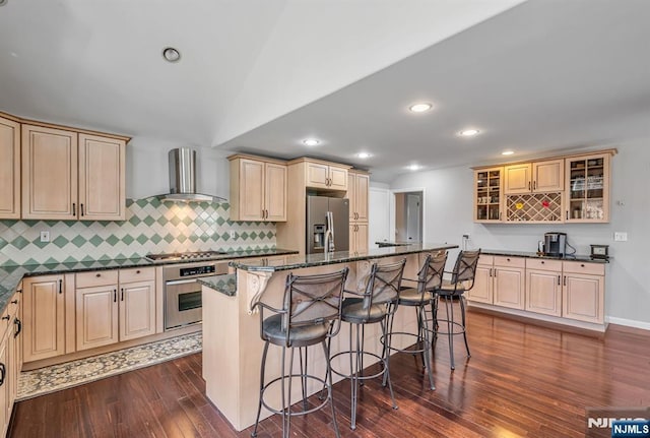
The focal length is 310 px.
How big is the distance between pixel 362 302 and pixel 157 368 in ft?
6.64

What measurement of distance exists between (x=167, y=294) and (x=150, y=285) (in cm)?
20

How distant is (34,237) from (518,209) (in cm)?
616

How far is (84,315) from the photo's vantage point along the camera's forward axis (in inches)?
117

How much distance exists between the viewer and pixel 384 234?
22.1 ft

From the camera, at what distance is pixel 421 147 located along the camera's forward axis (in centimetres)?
416

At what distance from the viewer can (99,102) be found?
309cm

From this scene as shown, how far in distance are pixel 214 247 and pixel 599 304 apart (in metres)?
4.99

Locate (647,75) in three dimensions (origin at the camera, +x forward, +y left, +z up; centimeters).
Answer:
(213, -221, 98)

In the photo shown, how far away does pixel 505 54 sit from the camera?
6.01 feet

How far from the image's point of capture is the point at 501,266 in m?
4.60

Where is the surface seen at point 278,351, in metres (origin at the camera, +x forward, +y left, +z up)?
(2.25, 0.33, -0.95)

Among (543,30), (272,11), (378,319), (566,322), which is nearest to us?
(543,30)

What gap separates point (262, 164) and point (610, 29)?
367 centimetres

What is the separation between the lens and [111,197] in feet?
11.0

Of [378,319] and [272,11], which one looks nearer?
[378,319]

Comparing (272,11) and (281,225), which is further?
(281,225)

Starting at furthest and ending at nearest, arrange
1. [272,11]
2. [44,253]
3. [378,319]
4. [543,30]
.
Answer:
[44,253], [272,11], [378,319], [543,30]

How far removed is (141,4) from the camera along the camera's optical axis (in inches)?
94.1

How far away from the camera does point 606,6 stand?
1447mm

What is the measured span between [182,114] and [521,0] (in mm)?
3279

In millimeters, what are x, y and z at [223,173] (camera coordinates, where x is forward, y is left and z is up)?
(4461, 1447, 654)

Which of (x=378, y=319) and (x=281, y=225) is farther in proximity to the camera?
(x=281, y=225)
